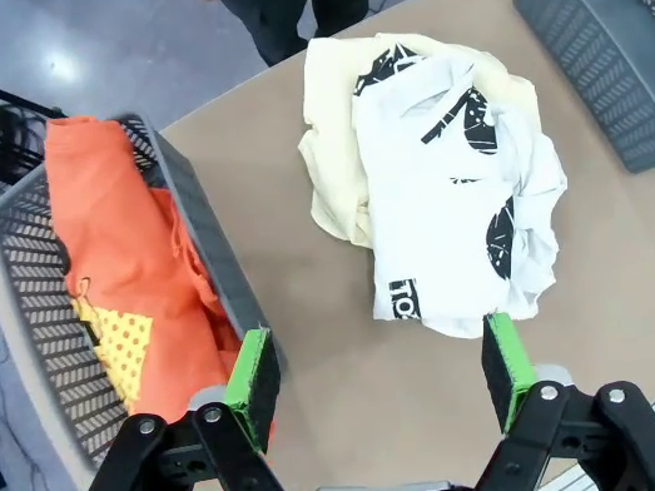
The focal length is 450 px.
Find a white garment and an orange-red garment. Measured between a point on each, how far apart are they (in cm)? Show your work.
White garment: pixel (448, 268), depth ≈ 40.4 cm
Orange-red garment: pixel (137, 266), depth ≈ 37.0 cm
Offset in the image plane ≈ 28.0 cm
Depth offset = 40.4 − 37.0 = 3.4 cm
Total distance = √(offset in the image plane² + depth offset²) = √(28.0² + 3.4²) = 28.2 cm
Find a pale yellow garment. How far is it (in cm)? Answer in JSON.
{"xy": [333, 62], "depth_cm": 44.0}
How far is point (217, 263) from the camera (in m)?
0.406
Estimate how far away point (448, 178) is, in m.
0.408
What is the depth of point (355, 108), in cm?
43.4
